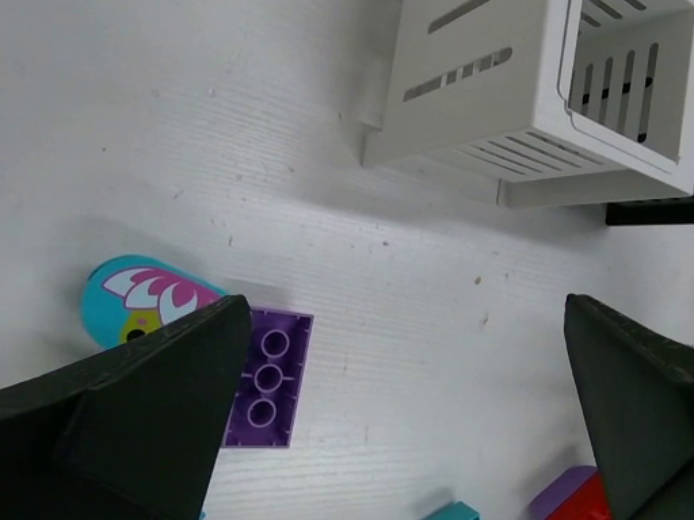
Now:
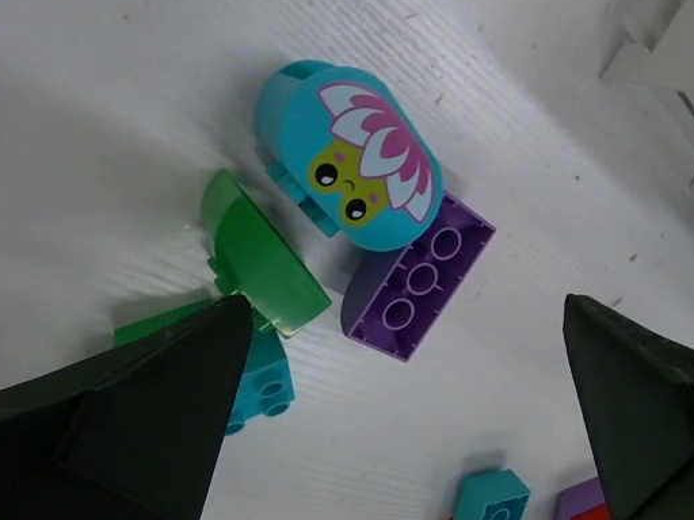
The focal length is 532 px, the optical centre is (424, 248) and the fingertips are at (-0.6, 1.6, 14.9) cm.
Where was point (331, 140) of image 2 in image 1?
[129, 312]
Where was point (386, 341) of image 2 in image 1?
[263, 437]
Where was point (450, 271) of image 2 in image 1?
[292, 362]
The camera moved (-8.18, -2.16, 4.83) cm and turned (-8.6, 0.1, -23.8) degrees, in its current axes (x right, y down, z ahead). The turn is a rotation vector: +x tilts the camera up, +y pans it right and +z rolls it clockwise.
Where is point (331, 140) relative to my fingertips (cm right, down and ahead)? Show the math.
Match in image 1: (129, 312)
Lens distortion: small
With the camera's turn undone = (129, 312) rotated by (8.6, -0.1, 23.8) degrees = (140, 108)
Parallax in x = 140 - 331 = -191 px
Pixels from centre = 140 - 424 = -284 px
Depth = (focal length × move right - pixels from centre × move ahead) / parallax = (532 × (-8.18) - (-284) × 4.83) / (-191) = (-4351.76 - (-1371.72)) / (-191) = -2980.04 / (-191) = 15.6 cm
Right of the camera = (x - centre x) × depth / focal length = (331 - 424) × 15.6 / 532 = -2.7 cm
Down from the camera = (y - centre y) × depth / focal length = (140 - 248) × 15.6 / 532 = -3.2 cm
From the fingertips = (right, down, depth) - fingertips = (-2.7, -3.2, 15.6) - (-0.6, 1.6, 14.9) = (-2.1, -4.8, 0.7) cm
If I closed now, would that point be between the fingertips? no
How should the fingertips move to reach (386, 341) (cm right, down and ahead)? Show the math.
Match in image 1: (263, 437)
Lens distortion: small
With the camera's turn undone = (263, 437) rotated by (8.6, -0.1, 23.8) degrees = (222, 276)
Parallax in x = 222 - 386 = -164 px
Pixels from centre = 222 - 424 = -202 px
Depth = (focal length × move right - pixels from centre × move ahead) / parallax = (532 × (-8.18) - (-202) × 4.83) / (-164) = (-4351.76 - (-975.66)) / (-164) = -3376.1 / (-164) = 20.6 cm
Right of the camera = (x - centre x) × depth / focal length = (386 - 424) × 20.6 / 532 = -1.5 cm
Down from the camera = (y - centre y) × depth / focal length = (341 - 248) × 20.6 / 532 = 3.6 cm
From the fingertips = (right, down, depth) - fingertips = (-1.5, 3.6, 20.6) - (-0.6, 1.6, 14.9) = (-0.9, 2.0, 5.7) cm
If I closed now, would that point be between the fingertips? no
